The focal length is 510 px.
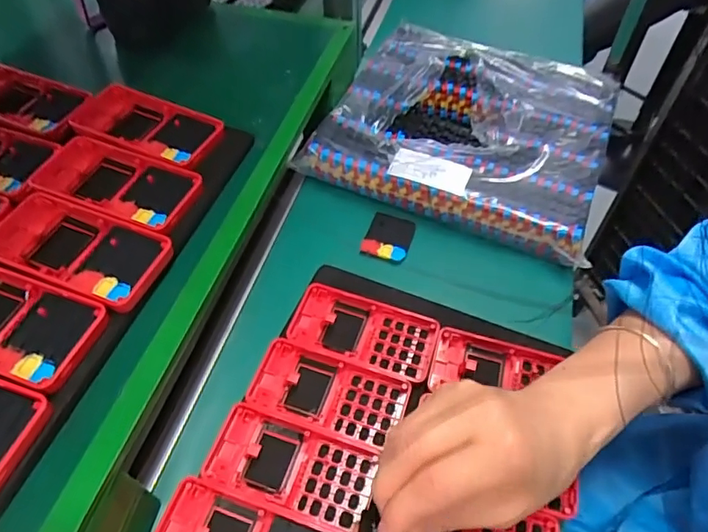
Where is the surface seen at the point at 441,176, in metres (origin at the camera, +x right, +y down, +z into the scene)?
(0.089, -0.091, 0.519)

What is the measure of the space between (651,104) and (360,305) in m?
1.659

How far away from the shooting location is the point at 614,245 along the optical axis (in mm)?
1146

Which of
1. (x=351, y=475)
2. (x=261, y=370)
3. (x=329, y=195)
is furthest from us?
(x=329, y=195)

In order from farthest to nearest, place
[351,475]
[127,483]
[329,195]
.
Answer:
[329,195], [351,475], [127,483]

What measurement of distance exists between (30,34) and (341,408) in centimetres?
83.8

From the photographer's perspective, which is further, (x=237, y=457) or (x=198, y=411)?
(x=198, y=411)

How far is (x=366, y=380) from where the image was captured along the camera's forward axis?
1.397 feet

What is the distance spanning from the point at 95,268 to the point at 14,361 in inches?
3.04

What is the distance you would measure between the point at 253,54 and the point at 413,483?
474mm

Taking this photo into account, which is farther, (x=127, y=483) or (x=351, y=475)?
(x=351, y=475)

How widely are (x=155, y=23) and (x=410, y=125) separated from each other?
317 mm

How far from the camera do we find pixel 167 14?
0.602 meters

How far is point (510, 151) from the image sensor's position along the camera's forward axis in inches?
21.17

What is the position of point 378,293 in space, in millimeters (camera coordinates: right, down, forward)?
(23, 26, 488)

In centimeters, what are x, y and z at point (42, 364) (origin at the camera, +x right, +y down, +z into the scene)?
(-19.0, 6.0, 31.3)

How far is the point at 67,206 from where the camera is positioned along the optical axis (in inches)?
15.27

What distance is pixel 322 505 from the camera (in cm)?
36.6

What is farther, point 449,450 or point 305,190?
point 305,190

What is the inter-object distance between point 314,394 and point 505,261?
24.7 cm

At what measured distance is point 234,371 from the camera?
1.804 ft

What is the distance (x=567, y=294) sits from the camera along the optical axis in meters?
0.522

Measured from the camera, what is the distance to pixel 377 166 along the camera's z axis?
0.536 meters
